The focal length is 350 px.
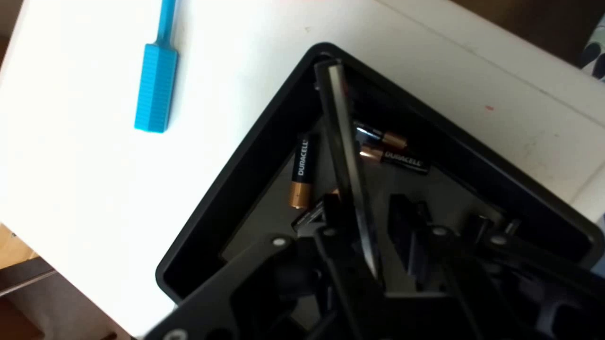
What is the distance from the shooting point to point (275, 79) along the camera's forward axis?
242 millimetres

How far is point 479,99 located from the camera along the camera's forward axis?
8.18 inches

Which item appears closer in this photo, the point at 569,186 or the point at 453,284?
the point at 453,284

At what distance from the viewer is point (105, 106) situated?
0.944 ft

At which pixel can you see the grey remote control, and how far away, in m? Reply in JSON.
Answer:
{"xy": [344, 136], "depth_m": 0.150}

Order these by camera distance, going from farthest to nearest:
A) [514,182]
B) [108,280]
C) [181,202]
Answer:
[108,280] → [181,202] → [514,182]

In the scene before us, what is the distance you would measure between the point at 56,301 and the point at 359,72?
1579mm

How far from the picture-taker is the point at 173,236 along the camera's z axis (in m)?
0.280

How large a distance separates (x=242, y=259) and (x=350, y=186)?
0.204ft

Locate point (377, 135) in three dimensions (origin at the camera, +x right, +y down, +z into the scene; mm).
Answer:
(44, -22, 211)

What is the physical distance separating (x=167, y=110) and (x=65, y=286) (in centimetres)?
137.1

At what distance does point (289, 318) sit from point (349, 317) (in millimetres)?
176

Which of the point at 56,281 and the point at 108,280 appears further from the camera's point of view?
the point at 56,281

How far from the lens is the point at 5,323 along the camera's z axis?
130.0 cm

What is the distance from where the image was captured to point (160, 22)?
0.249 meters

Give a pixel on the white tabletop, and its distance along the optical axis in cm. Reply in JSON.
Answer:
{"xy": [222, 89], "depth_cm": 25.5}

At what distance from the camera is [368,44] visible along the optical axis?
0.223 metres

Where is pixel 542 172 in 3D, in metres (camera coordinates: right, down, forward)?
(0.138, 0.000, 0.202)

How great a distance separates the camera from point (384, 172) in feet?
0.725

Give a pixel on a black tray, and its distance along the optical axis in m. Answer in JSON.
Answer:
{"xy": [227, 168], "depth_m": 0.196}
